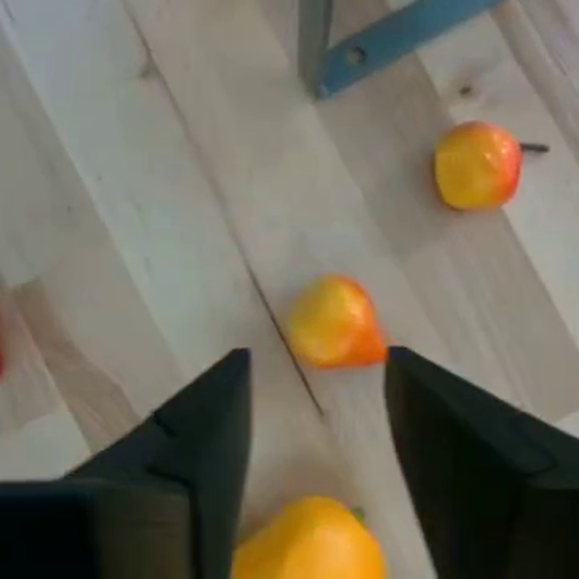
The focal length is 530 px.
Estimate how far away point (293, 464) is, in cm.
19.1
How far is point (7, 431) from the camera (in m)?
0.194
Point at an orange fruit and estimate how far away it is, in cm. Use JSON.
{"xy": [307, 539], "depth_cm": 16.1}
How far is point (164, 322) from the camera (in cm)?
19.4
